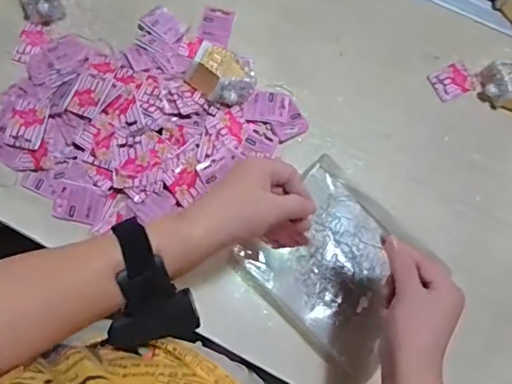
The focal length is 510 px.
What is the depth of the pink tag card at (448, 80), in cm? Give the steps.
Opposite edges: (436, 96), (474, 76)
Real size ≈ 6.0 cm
Apparent size = √((474 - 436)² + (96 - 76)²) = 43 px
Distance = focal length · real size / apparent size = 510 · 6.0 / 43 = 71.2 cm
